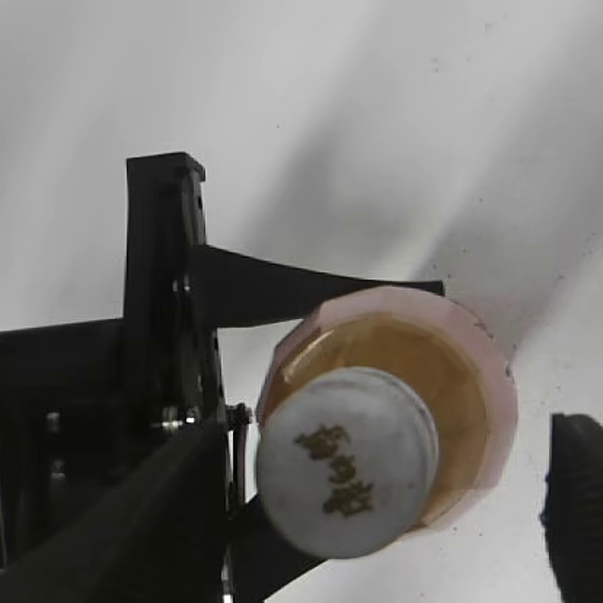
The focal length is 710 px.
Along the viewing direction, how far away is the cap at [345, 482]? I'd say 4.4 inches.
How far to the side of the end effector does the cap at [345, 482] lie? Around 0.3 inches to the left.
